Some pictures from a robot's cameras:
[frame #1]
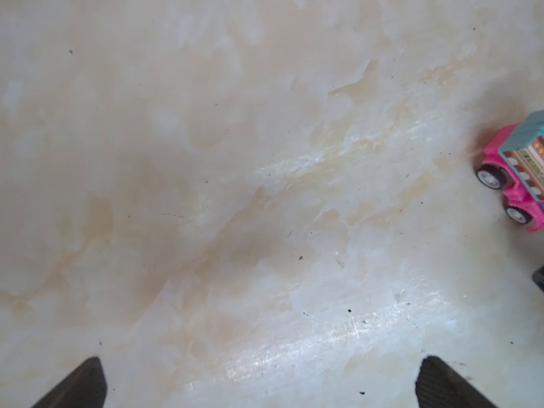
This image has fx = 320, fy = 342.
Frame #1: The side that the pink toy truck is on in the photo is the right.
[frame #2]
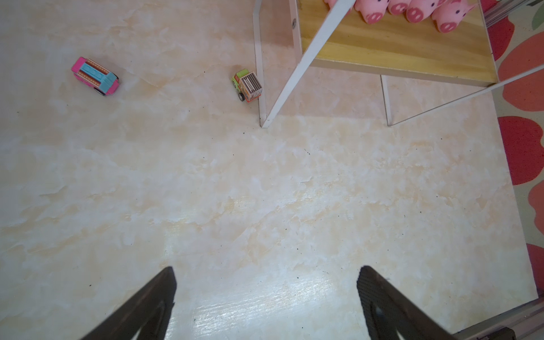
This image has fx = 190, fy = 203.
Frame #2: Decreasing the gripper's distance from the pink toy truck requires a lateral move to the left.
